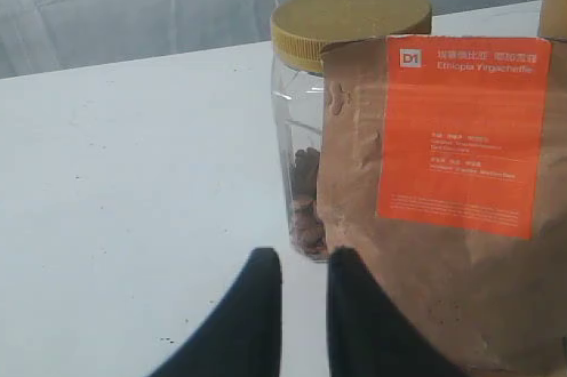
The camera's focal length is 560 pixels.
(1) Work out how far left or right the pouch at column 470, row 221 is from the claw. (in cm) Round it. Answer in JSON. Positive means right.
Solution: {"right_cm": 8}
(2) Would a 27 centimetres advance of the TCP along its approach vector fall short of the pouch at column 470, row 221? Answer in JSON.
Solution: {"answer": false}
